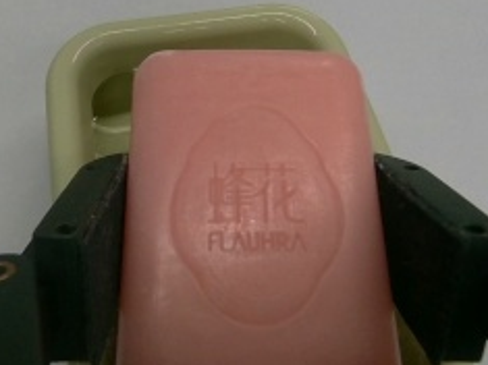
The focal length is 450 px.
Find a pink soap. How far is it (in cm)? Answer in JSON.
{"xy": [258, 312], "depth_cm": 7.1}
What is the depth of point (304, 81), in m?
0.087
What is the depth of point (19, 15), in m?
0.169
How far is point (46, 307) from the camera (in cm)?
6.8
